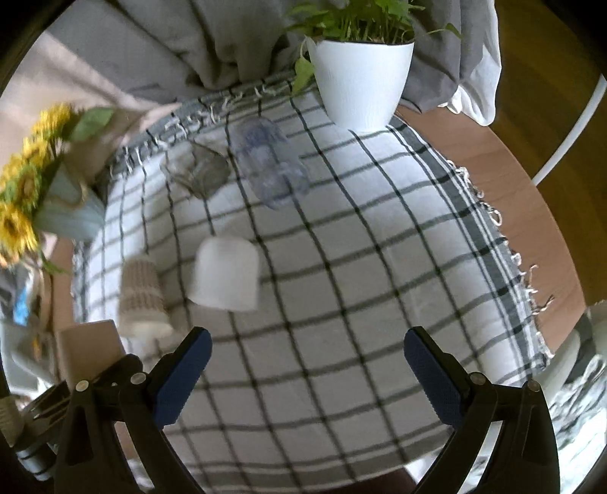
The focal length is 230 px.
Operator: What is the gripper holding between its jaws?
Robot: Nothing, it's empty
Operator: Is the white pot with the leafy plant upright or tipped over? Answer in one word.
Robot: Upright
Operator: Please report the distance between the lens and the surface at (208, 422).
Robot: That's 21.0 centimeters.
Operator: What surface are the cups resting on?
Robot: A table with a checkered cloth
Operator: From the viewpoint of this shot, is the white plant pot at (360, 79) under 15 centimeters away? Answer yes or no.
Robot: No
